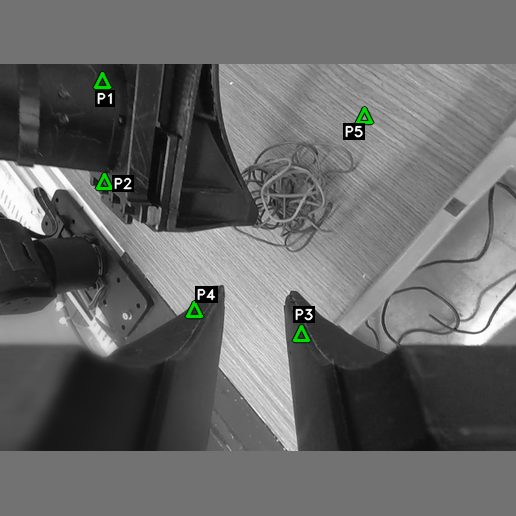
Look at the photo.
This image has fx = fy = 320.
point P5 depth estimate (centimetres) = 23.5
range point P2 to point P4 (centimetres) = 10.1
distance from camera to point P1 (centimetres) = 13.0
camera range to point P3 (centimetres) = 9.1
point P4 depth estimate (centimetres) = 11.2
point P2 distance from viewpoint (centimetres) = 16.8
